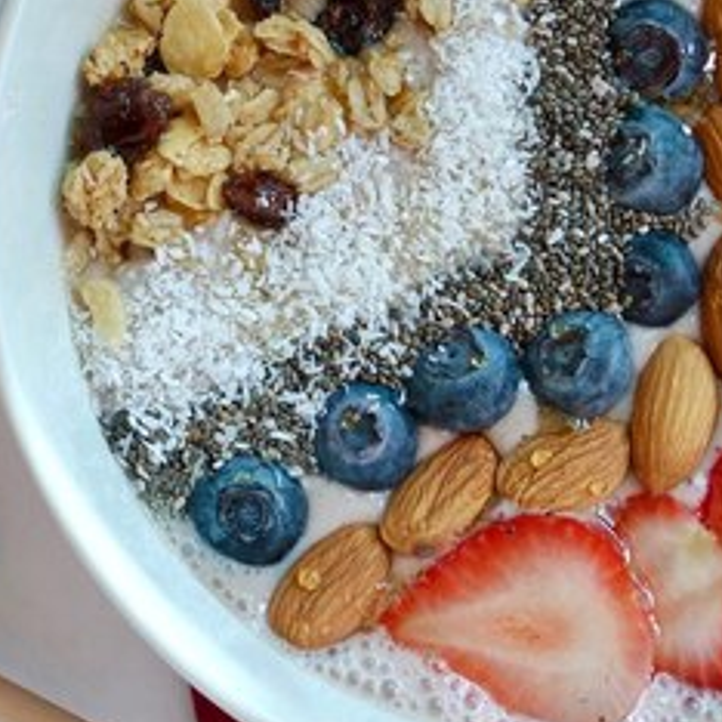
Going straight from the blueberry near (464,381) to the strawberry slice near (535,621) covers 3.7 cm.
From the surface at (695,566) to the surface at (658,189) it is 5.5 cm.
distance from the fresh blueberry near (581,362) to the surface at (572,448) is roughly 1.3 cm
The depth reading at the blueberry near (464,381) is 41.3 cm.
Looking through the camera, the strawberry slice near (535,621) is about 41.7 cm away.
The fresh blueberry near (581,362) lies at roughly 41.3 cm from the camera.
